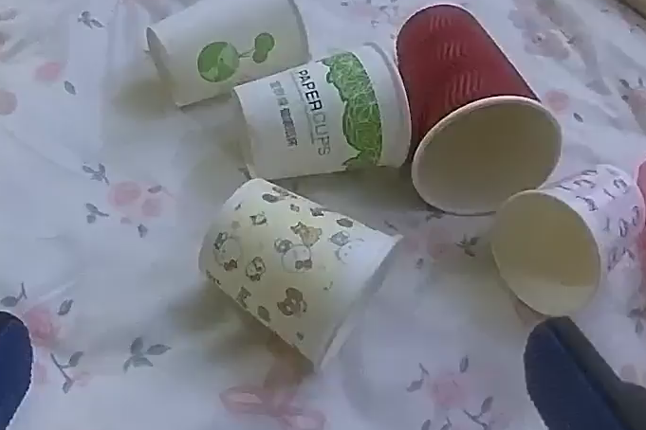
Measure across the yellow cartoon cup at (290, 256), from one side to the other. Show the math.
Real span ~ 5.6 cm
Edges: (252, 318), (321, 207)
Span in the image = sqrt((321 - 252)**2 + (318 - 207)**2) = 131 px
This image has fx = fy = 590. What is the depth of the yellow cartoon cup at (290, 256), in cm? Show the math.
Depth = focal length * real span / span in the image = 590 * 5.6 / 131 = 25.2 cm
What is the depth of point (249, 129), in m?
0.291
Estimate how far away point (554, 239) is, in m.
0.271
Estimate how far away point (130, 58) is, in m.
0.378
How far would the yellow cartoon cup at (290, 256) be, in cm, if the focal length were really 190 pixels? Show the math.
Depth = focal length * real span / span in the image = 190 * 5.6 / 131 = 8.1 cm
